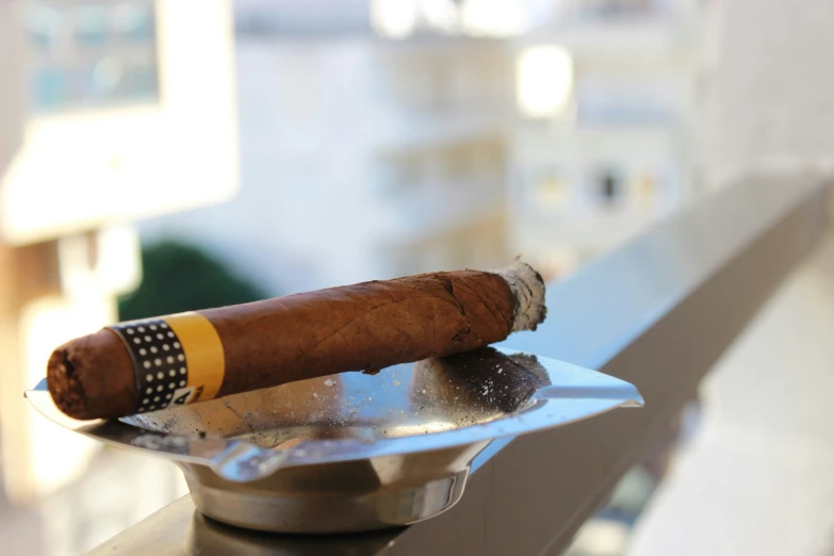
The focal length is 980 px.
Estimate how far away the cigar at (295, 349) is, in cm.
28.5
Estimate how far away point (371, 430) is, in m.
0.286
